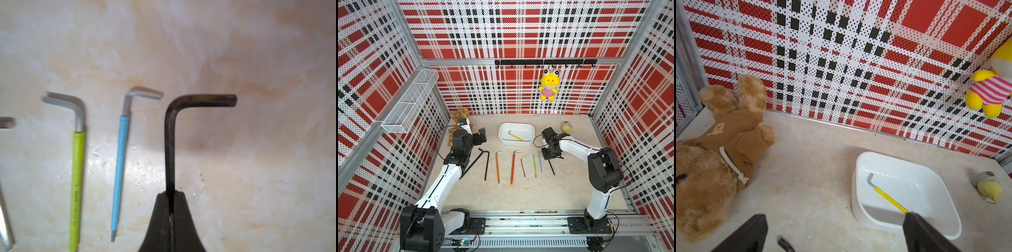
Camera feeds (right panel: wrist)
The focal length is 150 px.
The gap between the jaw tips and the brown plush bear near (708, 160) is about 24.9 cm.
